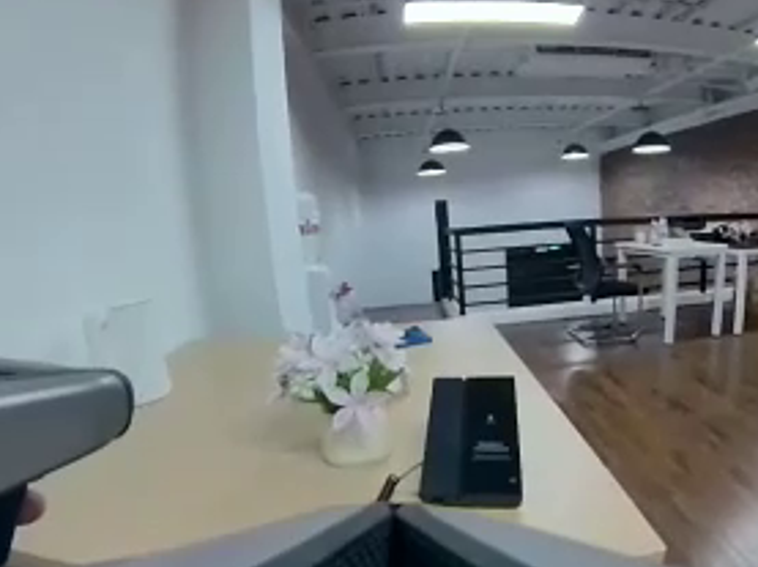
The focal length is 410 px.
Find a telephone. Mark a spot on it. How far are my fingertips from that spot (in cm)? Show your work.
Where the fingertips would meet: pixel (373, 493), depth ≈ 10.7 cm
Telephone: pixel (477, 439), depth ≈ 48.7 cm
Ahead = object depth − fingertip depth = 48.7 − 10.7 = 38.0 cm
Right of the fingertips ≈ 10.4 cm
Down from the fingertips ≈ 11.9 cm
Distance = √(ahead² + right² + down²) = √(38.0² + 10.4² + 11.9²) = 41.2 cm
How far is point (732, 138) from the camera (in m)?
4.277
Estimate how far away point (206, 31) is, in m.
1.391
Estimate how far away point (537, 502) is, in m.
0.431
